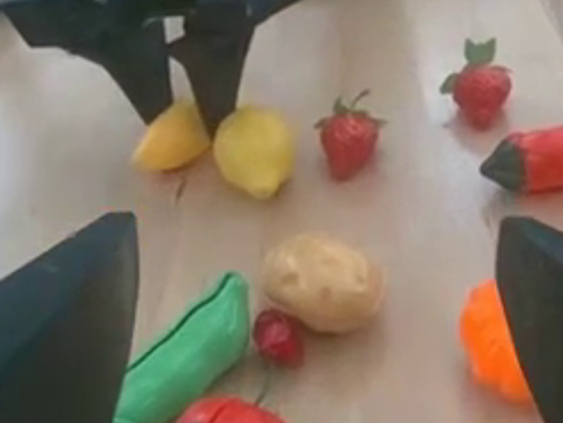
Is the green pea pod at column 200, row 346 nearer to the camera than the red pepper at column 557, row 158, or the other way round?
A) the green pea pod
B) the red pepper
Answer:
A
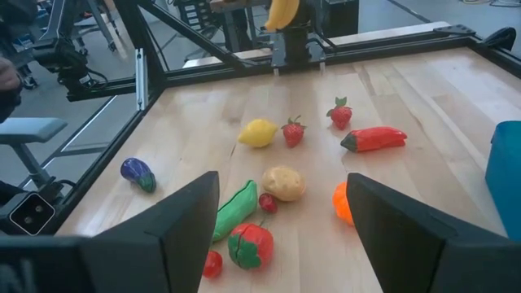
Is the orange at column 340, row 203 nearer to the camera than the red pepper at column 373, row 138, or the other way round?
A) the red pepper
B) the orange
Answer:
B
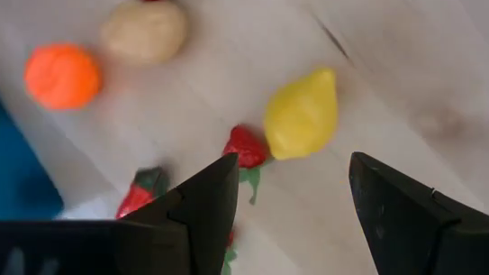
Is the orange at column 62, row 77 nearer to the camera than the yellow pear-shaped toy at column 300, row 120, or the other way round?
A) the yellow pear-shaped toy
B) the orange
Answer:
A
